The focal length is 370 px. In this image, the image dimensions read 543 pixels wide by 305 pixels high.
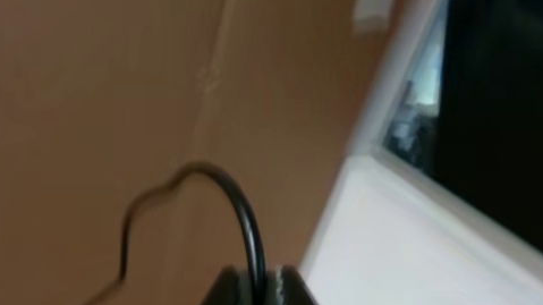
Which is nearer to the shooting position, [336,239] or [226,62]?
[226,62]

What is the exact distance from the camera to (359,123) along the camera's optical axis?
485 mm

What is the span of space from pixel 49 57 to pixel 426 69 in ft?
1.421

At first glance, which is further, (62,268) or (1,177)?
(62,268)

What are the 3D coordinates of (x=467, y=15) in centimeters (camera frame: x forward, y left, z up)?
(46.7, -24.5, 17.2)

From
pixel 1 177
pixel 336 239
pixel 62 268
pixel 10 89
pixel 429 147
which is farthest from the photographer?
pixel 336 239

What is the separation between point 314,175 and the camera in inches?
19.39

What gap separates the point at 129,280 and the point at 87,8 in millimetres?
321

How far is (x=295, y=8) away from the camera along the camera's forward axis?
366 mm

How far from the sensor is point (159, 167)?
384 mm

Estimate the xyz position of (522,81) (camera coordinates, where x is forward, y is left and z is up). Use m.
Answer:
(0.431, -0.289, 0.082)

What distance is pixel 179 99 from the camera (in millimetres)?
356

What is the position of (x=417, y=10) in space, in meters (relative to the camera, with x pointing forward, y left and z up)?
(0.443, -0.173, 0.168)

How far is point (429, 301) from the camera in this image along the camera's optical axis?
0.402 meters

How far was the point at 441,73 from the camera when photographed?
1.612ft

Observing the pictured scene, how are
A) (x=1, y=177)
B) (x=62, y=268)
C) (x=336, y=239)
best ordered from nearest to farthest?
(x=1, y=177) → (x=62, y=268) → (x=336, y=239)

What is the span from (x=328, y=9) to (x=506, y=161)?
27.9 cm

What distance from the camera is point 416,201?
0.434 metres

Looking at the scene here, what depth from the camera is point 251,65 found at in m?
0.373

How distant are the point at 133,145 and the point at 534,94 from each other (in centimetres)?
44.4

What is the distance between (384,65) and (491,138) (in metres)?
0.158

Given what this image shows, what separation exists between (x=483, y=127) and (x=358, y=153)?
0.154 metres

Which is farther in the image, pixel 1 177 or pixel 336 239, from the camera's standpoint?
pixel 336 239
